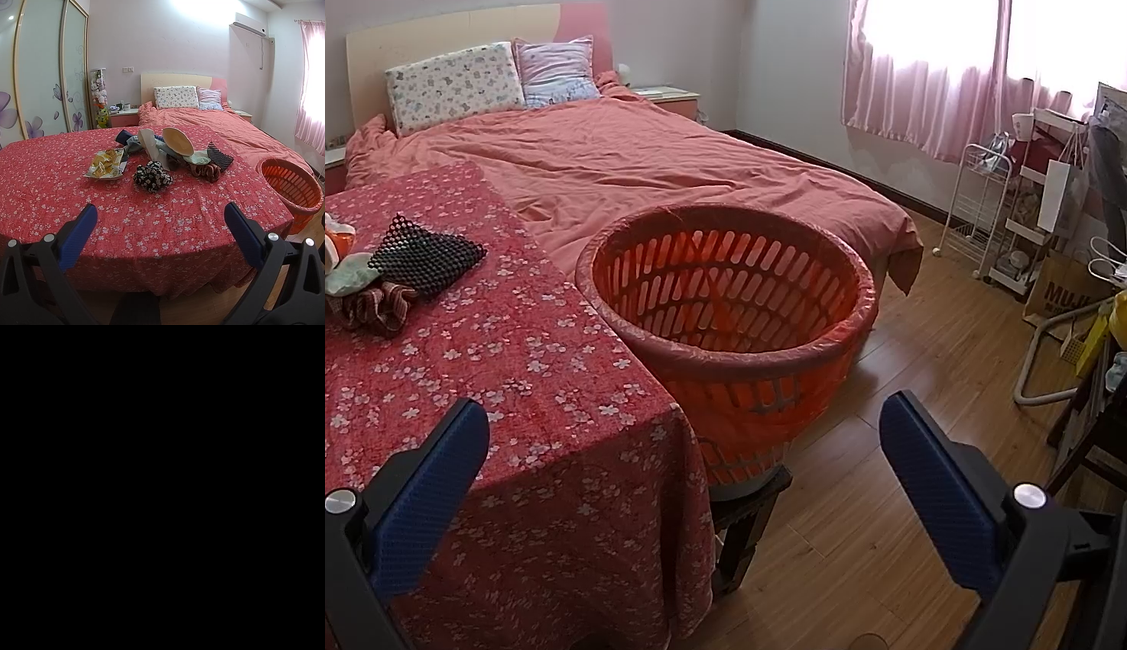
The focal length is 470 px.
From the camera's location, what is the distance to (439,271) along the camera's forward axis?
34.0 cm

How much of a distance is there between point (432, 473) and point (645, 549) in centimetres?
28.5

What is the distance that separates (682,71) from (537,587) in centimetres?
314.4

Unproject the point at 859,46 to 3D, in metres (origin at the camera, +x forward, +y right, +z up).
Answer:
(2.285, 0.805, 1.565)

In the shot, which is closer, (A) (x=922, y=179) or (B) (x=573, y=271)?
(B) (x=573, y=271)

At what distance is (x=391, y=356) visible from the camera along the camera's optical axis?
0.274 meters

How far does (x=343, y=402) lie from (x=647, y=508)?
0.722 ft

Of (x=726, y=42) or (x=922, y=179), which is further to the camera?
(x=726, y=42)

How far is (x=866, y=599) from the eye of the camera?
2.798 feet

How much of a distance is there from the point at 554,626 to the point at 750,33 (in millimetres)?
3454

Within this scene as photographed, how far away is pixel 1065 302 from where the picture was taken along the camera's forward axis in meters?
1.542

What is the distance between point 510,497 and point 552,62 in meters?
2.446

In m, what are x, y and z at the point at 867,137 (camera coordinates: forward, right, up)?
(2.579, 0.867, 1.096)

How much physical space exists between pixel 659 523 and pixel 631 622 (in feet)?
0.542

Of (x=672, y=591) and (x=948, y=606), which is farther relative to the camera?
(x=948, y=606)

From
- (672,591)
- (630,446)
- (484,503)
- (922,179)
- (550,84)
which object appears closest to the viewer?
(484,503)

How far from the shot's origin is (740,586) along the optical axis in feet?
2.880

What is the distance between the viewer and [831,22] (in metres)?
2.399

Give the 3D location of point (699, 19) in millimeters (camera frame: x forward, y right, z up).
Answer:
(2664, -142, 2018)

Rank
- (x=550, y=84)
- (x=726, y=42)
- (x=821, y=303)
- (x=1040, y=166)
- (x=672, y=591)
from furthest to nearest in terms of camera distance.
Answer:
1. (x=726, y=42)
2. (x=550, y=84)
3. (x=1040, y=166)
4. (x=821, y=303)
5. (x=672, y=591)

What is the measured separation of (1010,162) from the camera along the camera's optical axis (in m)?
1.638

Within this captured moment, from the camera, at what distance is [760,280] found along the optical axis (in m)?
0.569

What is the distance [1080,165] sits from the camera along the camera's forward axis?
140.8cm
